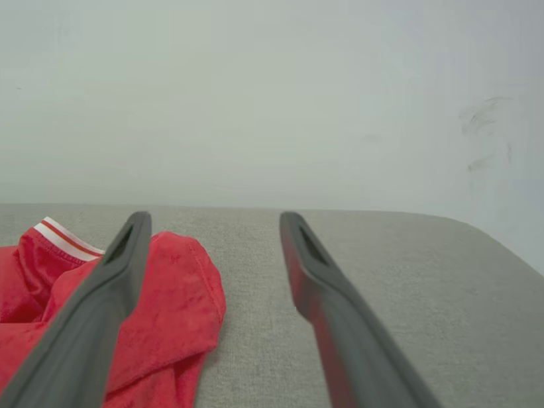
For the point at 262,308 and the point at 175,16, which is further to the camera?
the point at 175,16

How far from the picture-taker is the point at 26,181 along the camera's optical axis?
594 mm

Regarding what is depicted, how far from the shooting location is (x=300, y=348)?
25.8cm

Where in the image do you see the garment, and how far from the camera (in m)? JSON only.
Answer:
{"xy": [5, 324], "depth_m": 0.177}

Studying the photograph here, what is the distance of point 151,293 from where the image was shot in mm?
214

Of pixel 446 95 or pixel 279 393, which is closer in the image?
pixel 279 393

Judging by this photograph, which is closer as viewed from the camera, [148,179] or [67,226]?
[67,226]

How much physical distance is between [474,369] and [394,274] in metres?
0.110

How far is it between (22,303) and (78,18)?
49.9 cm

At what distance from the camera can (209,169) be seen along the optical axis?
620 millimetres

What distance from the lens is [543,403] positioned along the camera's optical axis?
0.249 meters

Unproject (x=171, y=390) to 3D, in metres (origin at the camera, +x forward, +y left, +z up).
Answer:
(0.194, 0.062, -0.117)

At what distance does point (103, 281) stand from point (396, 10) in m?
0.615

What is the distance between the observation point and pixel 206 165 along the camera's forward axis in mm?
616

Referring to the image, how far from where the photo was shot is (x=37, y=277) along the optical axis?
0.745ft

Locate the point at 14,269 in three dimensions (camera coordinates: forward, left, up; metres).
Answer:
(0.218, 0.199, -0.051)

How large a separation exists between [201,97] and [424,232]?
1.329 feet

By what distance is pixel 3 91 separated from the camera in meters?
0.518
